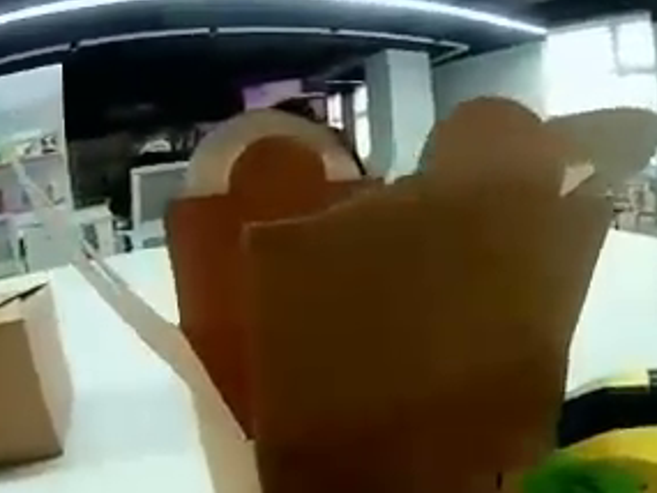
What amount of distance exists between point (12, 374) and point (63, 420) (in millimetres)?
55

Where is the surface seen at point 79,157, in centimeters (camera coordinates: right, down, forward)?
(-259.8, -102.2, 462.3)

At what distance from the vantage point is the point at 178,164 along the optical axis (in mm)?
2466

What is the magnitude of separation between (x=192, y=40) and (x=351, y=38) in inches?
71.61

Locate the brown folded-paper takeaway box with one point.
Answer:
(399,390)

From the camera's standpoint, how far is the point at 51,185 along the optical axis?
11.042ft

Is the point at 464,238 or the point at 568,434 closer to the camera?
the point at 464,238

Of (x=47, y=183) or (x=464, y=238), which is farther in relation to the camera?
(x=47, y=183)

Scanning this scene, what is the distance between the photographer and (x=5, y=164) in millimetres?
3183

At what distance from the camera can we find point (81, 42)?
4279 millimetres

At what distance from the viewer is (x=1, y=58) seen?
3.93 metres

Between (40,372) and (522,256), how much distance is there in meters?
0.24

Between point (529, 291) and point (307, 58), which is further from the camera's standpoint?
point (307, 58)

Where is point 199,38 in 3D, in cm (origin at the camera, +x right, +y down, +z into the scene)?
(-139.0, -235.6, 492.7)

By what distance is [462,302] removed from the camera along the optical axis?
3.87 inches

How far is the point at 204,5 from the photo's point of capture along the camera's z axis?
4.18 metres

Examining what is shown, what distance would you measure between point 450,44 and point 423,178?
6351 mm

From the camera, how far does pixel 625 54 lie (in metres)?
4.01
